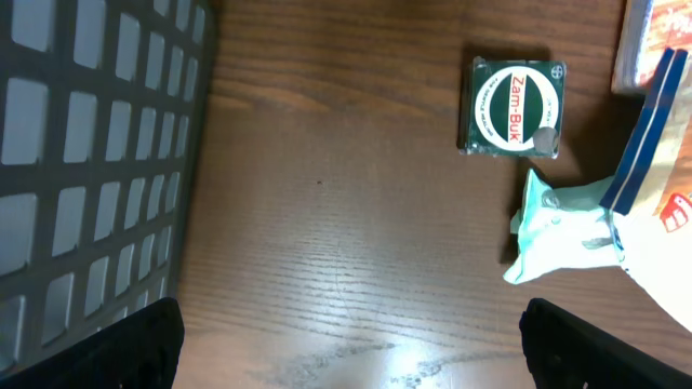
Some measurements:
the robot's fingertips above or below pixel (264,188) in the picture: Below.
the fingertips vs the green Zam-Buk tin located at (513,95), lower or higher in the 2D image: Lower.
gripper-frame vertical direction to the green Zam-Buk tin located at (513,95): Up.
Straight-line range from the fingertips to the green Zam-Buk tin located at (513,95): 202 mm.
